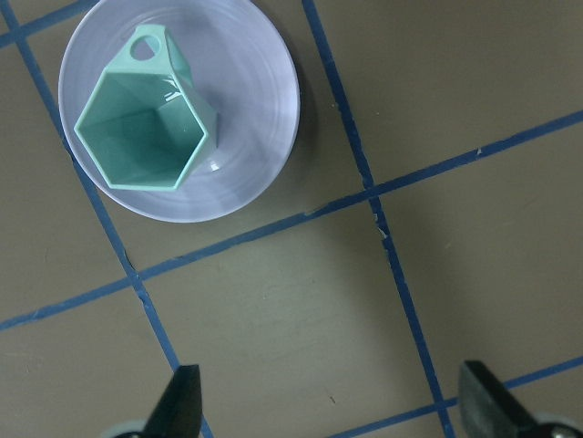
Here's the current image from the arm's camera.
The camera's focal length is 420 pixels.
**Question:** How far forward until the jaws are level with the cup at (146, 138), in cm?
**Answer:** Approximately 21.0 cm.

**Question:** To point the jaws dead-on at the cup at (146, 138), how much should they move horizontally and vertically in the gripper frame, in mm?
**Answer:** The gripper should go 139 mm to the left and 104 mm up.

